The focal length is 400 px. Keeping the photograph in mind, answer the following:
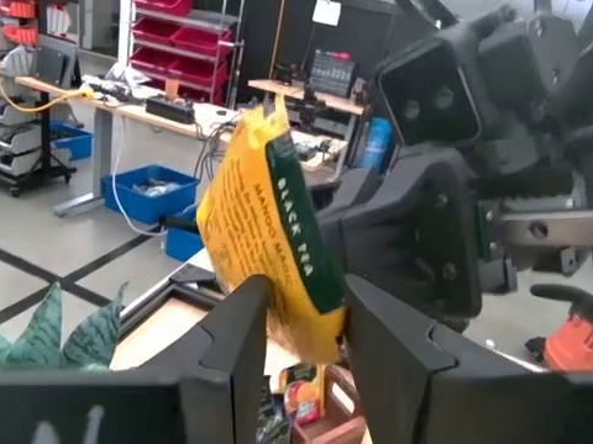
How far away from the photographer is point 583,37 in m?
0.184

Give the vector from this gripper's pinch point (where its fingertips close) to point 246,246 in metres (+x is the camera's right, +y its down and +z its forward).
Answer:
(-0.017, -0.013, 0.003)

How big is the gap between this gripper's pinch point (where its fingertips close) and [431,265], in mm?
65

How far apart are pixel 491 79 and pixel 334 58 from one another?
4.594 meters

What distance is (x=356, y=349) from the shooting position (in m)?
0.093

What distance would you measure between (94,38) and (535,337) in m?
5.805

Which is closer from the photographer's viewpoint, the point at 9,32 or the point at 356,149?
the point at 9,32

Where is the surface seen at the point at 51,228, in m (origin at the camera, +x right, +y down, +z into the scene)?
(-1.436, 0.039, 2.232)

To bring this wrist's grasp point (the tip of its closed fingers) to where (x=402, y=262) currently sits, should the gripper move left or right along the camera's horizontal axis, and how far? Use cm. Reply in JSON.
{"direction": "right", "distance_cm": 3.6}

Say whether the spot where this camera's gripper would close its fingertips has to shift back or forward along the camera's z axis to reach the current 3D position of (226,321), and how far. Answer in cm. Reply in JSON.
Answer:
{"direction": "back", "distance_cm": 3.4}

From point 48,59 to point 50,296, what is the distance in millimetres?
2476

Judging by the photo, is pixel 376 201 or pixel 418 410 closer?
pixel 418 410

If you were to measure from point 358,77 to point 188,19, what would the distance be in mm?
1981

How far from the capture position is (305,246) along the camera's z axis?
0.099 m

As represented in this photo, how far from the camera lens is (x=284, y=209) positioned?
9.8 centimetres

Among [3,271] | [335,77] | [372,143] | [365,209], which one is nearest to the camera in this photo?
[365,209]

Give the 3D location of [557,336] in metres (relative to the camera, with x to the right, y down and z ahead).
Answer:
(1.236, 0.543, 1.967)

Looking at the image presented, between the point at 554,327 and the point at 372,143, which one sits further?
the point at 372,143

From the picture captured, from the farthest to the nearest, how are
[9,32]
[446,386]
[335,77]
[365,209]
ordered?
1. [335,77]
2. [9,32]
3. [365,209]
4. [446,386]

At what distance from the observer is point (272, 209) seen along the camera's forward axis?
0.328ft

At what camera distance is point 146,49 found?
433.2cm

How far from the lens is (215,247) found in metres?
0.127

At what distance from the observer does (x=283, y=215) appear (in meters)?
0.098

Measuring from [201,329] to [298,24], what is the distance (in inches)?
191.53

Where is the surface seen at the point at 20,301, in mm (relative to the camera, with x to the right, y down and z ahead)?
(-1203, 347, 1645)

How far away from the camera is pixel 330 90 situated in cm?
448.4

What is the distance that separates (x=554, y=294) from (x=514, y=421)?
250.7cm
